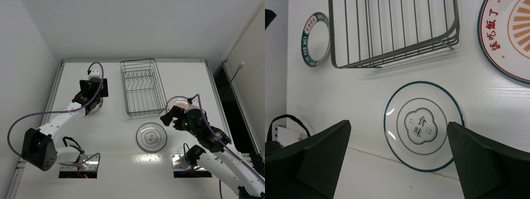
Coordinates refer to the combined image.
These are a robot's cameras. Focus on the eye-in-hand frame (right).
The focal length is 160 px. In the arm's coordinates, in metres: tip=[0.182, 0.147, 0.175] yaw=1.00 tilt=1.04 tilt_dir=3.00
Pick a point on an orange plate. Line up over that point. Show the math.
Orange plate: at (509, 37)
Where the gripper would land: (456, 116)
Offset right in the picture ~ 0.088 m
Offset up in the picture ~ 0.128 m
Picture right, in the arm's axes = (cos(yaw), sin(yaw)) = (cos(1.00), sin(1.00)) = (0.540, 0.841)
Picture up, in the arm's axes = (-sin(yaw), cos(yaw)) = (-0.841, 0.540)
Move = offset right * picture right + offset up * picture up = 0.088 * (0.540, 0.841) + 0.128 * (-0.841, 0.540) = (-0.060, 0.143) m
Goal = tip + move = (0.182, 0.147) + (-0.060, 0.143) = (0.122, 0.290) m
Length of the move = sqrt((-0.060)**2 + 0.143**2) = 0.155 m
Already lined up (within 0.02 m)? 0.155 >= 0.02, so no
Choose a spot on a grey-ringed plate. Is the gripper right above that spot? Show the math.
Grey-ringed plate: at (422, 124)
Where the gripper would land: (456, 116)
Offset right in the picture ~ -0.069 m
Offset up in the picture ~ -0.018 m
Picture right, in the arm's axes = (cos(yaw), sin(yaw)) = (cos(1.00), sin(1.00)) = (0.540, 0.841)
Picture up, in the arm's axes = (-sin(yaw), cos(yaw)) = (-0.841, 0.540)
Move = offset right * picture right + offset up * picture up = -0.069 * (0.540, 0.841) + (-0.018) * (-0.841, 0.540) = (-0.022, -0.068) m
Goal = tip + move = (0.182, 0.147) + (-0.022, -0.068) = (0.160, 0.079) m
Length of the move = sqrt((-0.022)**2 + (-0.068)**2) = 0.071 m
Lined up (within 0.02 m)? 0.071 >= 0.02, so no
